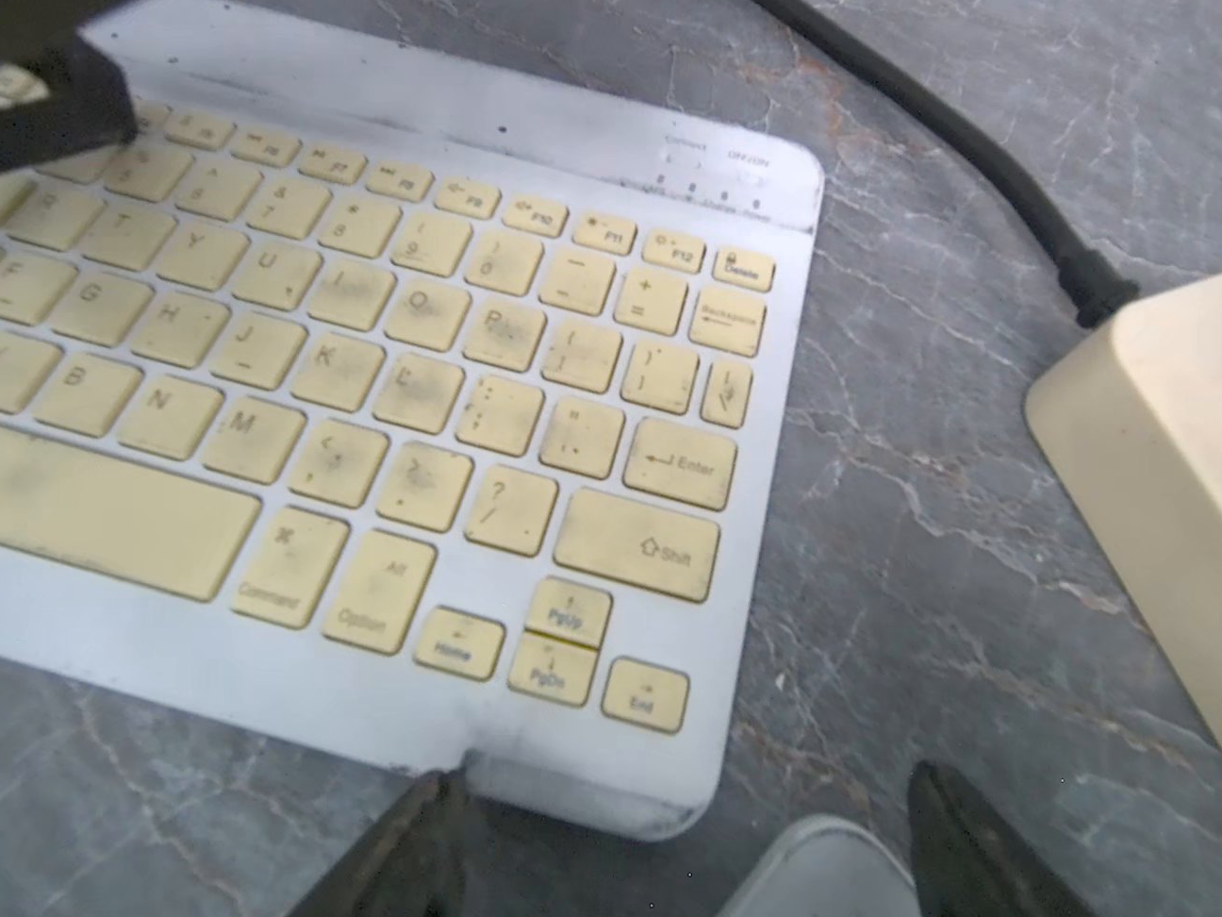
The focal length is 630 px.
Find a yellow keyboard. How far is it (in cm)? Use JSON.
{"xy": [312, 366], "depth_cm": 13.1}
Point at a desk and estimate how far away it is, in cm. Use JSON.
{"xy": [930, 512], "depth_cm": 13.0}
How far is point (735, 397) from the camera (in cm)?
13.3
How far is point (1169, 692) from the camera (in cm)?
12.0
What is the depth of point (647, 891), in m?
0.100
